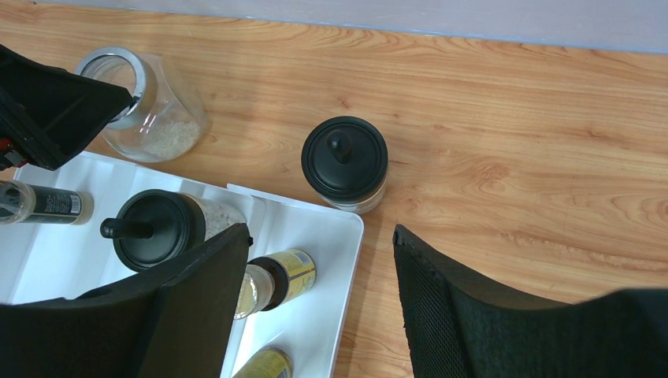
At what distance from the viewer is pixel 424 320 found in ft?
0.304

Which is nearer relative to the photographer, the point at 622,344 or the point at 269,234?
the point at 622,344

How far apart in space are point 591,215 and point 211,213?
34.2cm

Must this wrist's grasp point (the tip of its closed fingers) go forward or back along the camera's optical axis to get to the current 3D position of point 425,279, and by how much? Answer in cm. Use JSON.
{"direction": "back", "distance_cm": 5.8}

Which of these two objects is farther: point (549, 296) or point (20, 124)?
point (549, 296)

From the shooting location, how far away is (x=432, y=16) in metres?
0.336

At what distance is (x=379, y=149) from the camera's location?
237mm

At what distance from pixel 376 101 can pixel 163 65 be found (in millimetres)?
212

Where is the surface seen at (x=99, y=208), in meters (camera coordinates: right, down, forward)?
(-0.260, 0.024, 0.377)

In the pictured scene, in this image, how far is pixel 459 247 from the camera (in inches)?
12.67

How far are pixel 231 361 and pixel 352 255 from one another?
0.157m

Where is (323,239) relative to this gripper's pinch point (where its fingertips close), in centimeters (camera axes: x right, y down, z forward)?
(-0.2, 3.3, 19.0)

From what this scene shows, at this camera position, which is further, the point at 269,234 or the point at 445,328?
the point at 269,234

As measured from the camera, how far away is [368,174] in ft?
0.769

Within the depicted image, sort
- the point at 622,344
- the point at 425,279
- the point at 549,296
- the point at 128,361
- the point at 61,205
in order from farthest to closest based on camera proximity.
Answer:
the point at 61,205 → the point at 549,296 → the point at 425,279 → the point at 128,361 → the point at 622,344

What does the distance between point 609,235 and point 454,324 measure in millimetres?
330

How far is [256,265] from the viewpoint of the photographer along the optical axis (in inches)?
8.38

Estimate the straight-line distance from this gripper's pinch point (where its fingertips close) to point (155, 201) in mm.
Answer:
157

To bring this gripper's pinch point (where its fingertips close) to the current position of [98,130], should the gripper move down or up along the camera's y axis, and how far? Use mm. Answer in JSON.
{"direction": "up", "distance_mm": 61}

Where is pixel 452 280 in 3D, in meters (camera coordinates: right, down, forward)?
(0.030, 0.023, 0.082)

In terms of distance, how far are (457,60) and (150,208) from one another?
32.1cm

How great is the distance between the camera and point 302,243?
0.341 metres

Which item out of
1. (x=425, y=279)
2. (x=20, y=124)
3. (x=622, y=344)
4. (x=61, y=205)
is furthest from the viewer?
(x=61, y=205)

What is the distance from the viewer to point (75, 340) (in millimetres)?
53

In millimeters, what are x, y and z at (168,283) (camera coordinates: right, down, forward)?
(-40, 24, 83)

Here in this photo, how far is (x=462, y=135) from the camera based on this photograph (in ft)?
1.113

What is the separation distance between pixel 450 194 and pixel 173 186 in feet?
0.948
